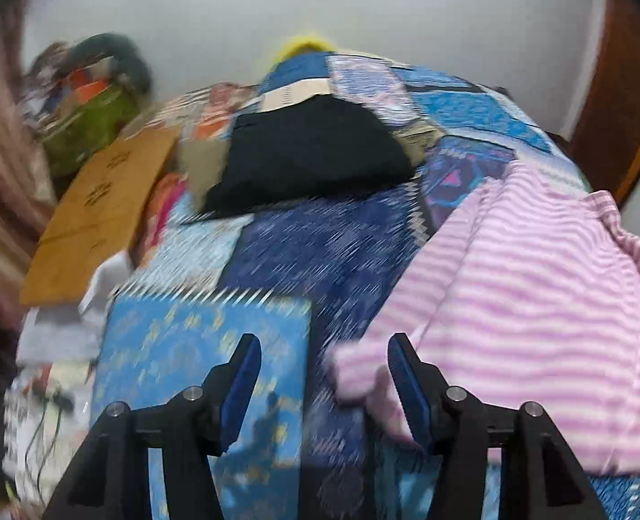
<question>Guess how far the point at 125,237 is from the lens. Report lengths in millimetres.</question>
<answer>around 381 mm</answer>
<question>What is the distance between the camera and the point at 423,133? Report lengths in millimetres.</question>
<answer>around 387 mm</answer>
<question>i need the depth for the point at 327,408
Report lengths in millimetres.</question>
<answer>around 174 mm</answer>
<question>Tell me if the point at 303,293 is nearer to the camera than 370 mm.</question>
<answer>yes</answer>
